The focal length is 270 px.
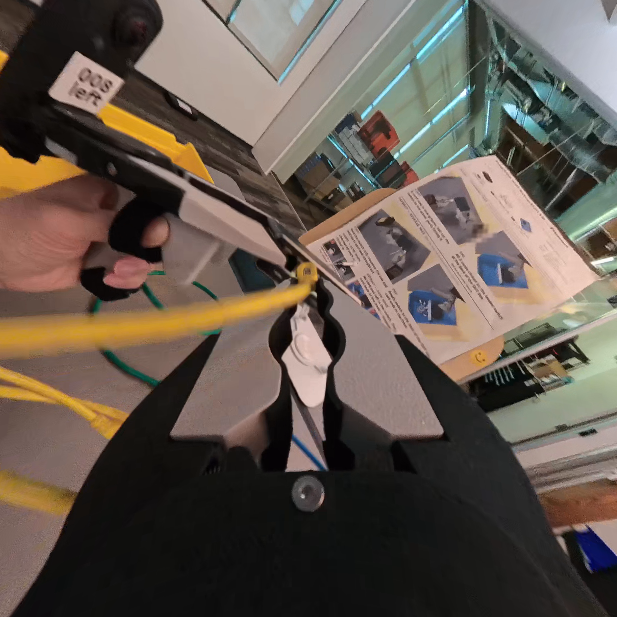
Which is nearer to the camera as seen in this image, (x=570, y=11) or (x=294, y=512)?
(x=294, y=512)

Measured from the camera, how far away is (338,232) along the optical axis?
1.606 ft

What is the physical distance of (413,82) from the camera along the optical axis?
378.7 centimetres

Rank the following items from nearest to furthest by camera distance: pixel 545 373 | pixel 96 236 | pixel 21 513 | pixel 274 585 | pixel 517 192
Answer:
pixel 274 585 → pixel 96 236 → pixel 21 513 → pixel 517 192 → pixel 545 373

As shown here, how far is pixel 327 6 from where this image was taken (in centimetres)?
251.9

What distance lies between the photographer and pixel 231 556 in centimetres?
4.4

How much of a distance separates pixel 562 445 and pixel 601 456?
0.744m

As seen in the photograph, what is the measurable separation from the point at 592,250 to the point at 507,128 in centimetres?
254.3

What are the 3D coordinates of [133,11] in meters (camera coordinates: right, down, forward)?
(-0.097, -0.165, 0.150)

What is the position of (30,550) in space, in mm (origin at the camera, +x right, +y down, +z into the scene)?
(-208, 181, 210)

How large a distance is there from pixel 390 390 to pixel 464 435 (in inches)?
0.76

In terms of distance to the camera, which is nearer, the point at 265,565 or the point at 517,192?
the point at 265,565

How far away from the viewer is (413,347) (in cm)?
9.1

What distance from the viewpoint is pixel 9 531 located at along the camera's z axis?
0.681 feet

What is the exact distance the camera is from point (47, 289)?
0.190 meters

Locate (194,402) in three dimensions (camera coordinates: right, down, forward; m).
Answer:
(-0.030, 0.025, 0.073)

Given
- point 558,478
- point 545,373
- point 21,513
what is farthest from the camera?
point 545,373

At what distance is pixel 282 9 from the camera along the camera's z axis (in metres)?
2.370

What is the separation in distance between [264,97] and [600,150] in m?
3.781

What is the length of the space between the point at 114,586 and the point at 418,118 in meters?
5.822

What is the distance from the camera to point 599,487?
2.018 m

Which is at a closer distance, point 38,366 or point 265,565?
point 265,565

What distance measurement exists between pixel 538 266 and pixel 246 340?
507 mm
